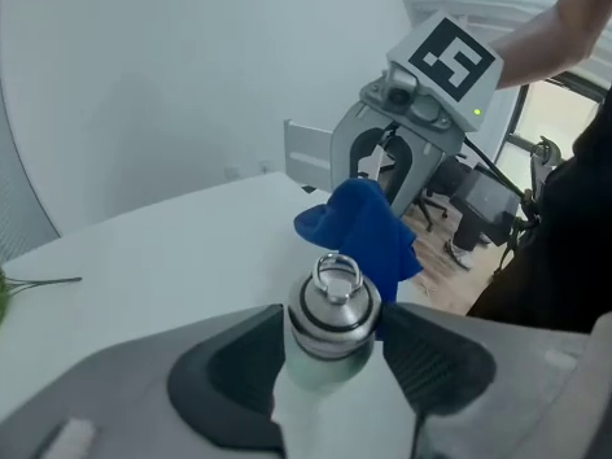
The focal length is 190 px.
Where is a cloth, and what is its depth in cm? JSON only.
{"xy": [358, 223], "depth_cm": 15.3}
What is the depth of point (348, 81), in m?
1.442
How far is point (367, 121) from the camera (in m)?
0.165
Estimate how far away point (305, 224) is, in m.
0.168
